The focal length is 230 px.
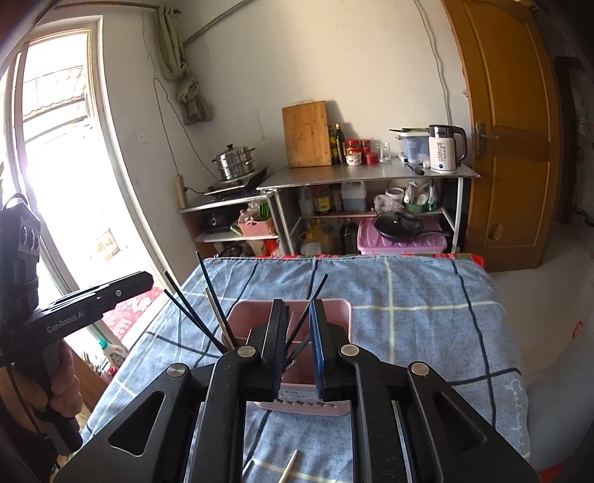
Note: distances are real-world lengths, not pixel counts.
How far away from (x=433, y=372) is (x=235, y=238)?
149.5 centimetres

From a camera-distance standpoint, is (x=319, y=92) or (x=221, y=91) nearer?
(x=319, y=92)

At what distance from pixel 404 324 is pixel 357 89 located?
1.43 metres

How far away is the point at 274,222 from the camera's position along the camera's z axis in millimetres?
1346

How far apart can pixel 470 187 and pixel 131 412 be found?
4.838 feet

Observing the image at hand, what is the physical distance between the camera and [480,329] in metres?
0.28

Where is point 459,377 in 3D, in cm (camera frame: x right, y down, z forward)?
(24.1, 18.9, 23.3)

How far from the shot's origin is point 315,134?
4.459ft

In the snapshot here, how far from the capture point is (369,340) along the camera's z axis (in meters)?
0.35

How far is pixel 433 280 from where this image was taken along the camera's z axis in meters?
0.41

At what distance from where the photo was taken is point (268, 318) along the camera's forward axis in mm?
292

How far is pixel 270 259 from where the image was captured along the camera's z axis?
2.042 feet

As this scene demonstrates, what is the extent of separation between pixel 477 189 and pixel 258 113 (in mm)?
1520

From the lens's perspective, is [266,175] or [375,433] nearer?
[375,433]

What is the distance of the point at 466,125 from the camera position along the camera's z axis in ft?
3.39

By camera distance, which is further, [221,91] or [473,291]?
[221,91]

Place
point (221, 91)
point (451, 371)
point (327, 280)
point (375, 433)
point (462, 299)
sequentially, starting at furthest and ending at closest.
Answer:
point (221, 91)
point (327, 280)
point (462, 299)
point (451, 371)
point (375, 433)

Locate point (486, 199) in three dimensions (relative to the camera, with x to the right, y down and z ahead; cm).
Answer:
(110.4, -29.1, 95.8)

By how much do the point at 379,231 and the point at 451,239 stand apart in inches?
18.12

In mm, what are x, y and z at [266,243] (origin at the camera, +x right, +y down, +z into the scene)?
(-218, -45, 1715)

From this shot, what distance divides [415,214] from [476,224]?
418 millimetres

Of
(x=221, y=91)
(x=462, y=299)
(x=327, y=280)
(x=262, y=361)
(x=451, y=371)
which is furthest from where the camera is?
(x=221, y=91)

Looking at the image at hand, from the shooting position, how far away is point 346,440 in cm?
21.5
